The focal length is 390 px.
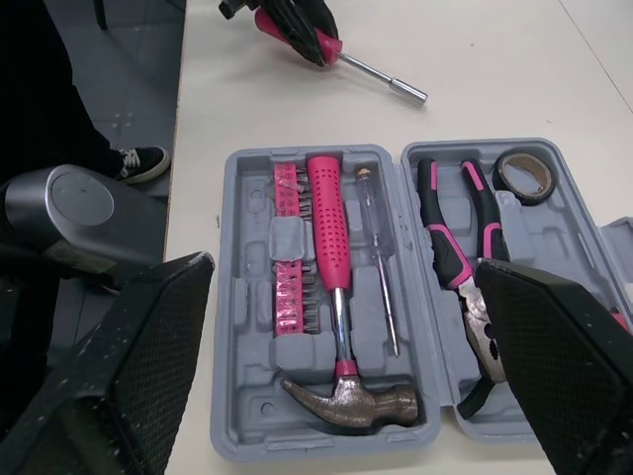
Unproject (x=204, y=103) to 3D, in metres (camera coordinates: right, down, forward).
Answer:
(-0.096, -0.116, 0.330)

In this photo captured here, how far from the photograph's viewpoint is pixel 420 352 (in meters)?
0.22

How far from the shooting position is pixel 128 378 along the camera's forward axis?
0.06 m

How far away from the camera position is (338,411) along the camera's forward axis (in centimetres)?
20.3

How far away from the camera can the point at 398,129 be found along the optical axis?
314 mm

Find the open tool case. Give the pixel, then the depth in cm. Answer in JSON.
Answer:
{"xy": [251, 396], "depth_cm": 21.3}

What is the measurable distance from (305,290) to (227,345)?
5.5 centimetres

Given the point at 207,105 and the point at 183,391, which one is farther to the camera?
the point at 207,105

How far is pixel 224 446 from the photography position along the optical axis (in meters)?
0.19

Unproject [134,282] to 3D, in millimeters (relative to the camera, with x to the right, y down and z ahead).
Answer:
(-34, 8, 72)

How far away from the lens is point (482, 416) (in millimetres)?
205

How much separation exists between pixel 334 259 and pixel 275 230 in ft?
0.14

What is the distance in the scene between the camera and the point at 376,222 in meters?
0.26

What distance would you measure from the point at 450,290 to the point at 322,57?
22.9cm

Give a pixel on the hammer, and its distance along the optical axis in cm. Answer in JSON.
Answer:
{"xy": [331, 247], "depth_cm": 24.6}

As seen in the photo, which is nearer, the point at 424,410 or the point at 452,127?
the point at 424,410

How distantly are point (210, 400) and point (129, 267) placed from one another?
223mm

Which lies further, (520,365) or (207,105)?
(207,105)

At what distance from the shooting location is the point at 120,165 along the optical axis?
3.534 ft
